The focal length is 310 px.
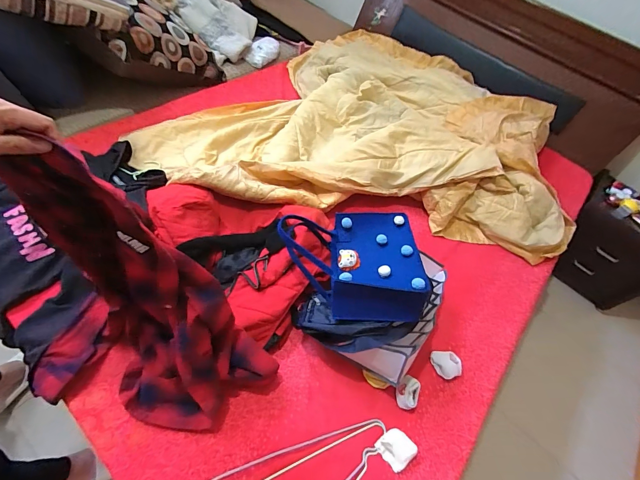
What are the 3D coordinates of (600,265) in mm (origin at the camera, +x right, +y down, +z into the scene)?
(1406, 127, 1572)

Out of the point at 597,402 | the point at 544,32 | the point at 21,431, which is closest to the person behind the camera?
the point at 21,431

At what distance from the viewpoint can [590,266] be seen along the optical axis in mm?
1609

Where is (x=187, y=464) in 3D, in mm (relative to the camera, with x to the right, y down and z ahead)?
(-271, 459, 644)

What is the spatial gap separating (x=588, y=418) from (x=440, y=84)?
163.2cm

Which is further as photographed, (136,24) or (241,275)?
(136,24)

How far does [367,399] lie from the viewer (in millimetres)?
782

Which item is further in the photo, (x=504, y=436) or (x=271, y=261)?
(x=504, y=436)

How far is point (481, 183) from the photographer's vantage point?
1.153 metres

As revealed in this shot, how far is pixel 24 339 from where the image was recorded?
0.721m

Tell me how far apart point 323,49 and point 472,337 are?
1.573 metres

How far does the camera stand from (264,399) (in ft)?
2.423

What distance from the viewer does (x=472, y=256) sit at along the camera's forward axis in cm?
112.5

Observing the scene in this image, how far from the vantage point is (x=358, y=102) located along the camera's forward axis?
1344mm

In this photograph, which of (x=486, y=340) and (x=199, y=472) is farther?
(x=486, y=340)

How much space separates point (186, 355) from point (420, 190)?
2.970ft

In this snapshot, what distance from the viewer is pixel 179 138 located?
1.132 meters

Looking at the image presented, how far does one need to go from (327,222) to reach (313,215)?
4.6 cm

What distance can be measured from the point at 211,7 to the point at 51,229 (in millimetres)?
1644

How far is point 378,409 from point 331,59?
5.196ft

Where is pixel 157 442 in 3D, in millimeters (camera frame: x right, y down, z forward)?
(-339, 424, 657)

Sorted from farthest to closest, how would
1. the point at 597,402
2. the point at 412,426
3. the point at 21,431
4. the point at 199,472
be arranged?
the point at 597,402
the point at 21,431
the point at 412,426
the point at 199,472

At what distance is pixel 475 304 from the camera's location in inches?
39.46
